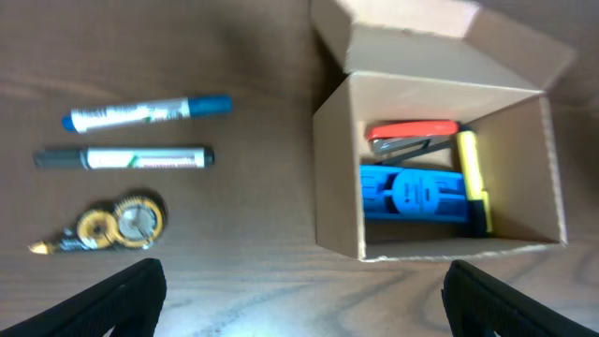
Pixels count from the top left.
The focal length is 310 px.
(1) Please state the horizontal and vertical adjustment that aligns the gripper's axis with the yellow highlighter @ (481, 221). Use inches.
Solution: 7.3 inches right / 4.4 inches down
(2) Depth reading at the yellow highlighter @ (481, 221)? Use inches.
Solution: roughly 12.2 inches
